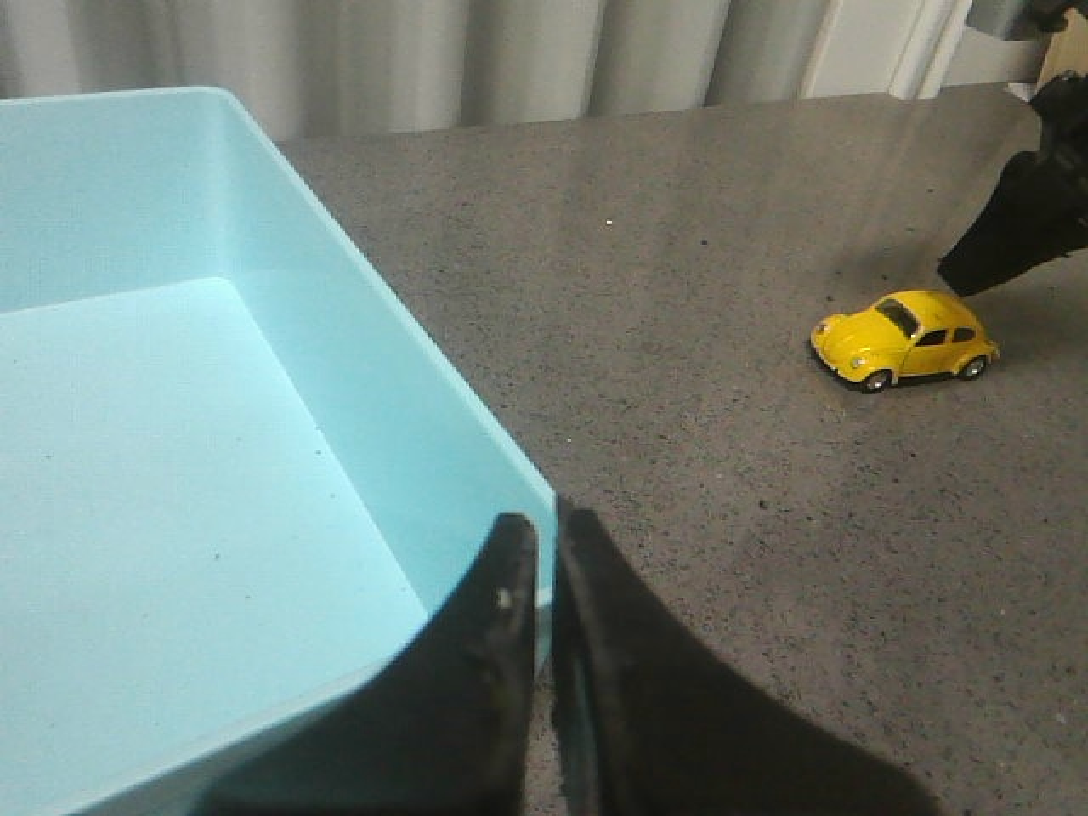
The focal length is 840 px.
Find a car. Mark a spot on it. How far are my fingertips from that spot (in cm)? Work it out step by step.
Where the fingertips would meet: at (542, 612), depth ≈ 11.6 cm
Car: at (920, 332), depth ≈ 45.6 cm
Forward = object depth − fingertip depth = 45.6 − 11.6 = 34.0 cm
Right of the fingertips ≈ 20.3 cm
Down from the fingertips ≈ -5.6 cm
Total distance = √(forward² + right² + down²) = √(34.0² + 20.3² + (-5.6)²) = 40.0 cm
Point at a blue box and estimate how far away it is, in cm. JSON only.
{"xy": [255, 476], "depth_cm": 33.3}
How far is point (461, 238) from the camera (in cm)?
52.1
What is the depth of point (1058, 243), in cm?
40.4
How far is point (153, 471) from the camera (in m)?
0.33
